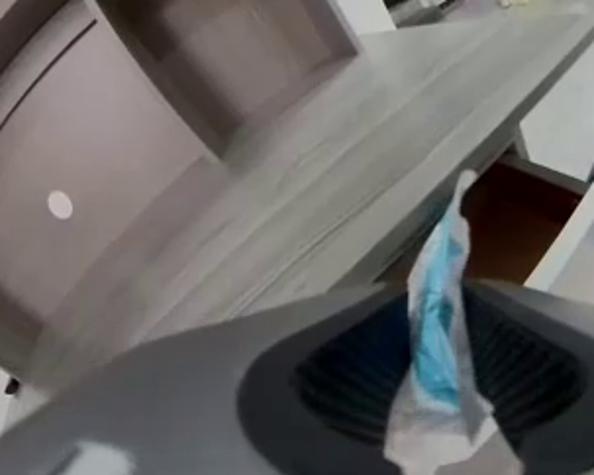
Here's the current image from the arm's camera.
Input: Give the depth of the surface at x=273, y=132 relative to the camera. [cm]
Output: 34.2
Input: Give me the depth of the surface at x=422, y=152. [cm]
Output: 14.0
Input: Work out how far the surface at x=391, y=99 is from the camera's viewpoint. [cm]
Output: 20.2
